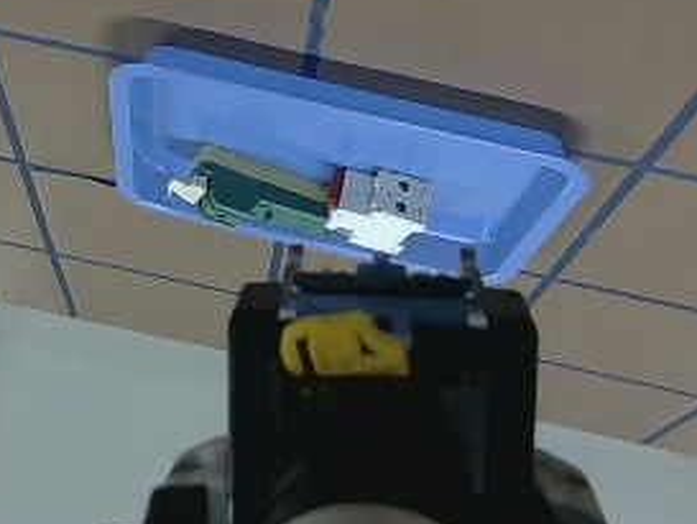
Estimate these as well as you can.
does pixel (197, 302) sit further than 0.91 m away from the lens Yes.
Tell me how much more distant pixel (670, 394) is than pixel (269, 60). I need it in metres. 0.527 m.
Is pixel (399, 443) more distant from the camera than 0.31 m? No.
